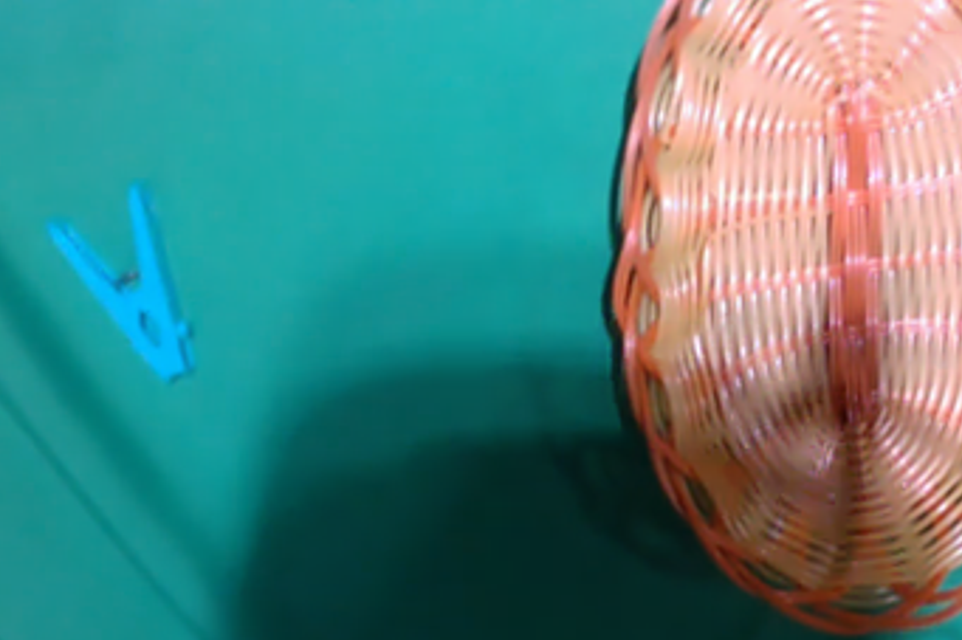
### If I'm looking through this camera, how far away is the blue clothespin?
Approx. 0.384 metres

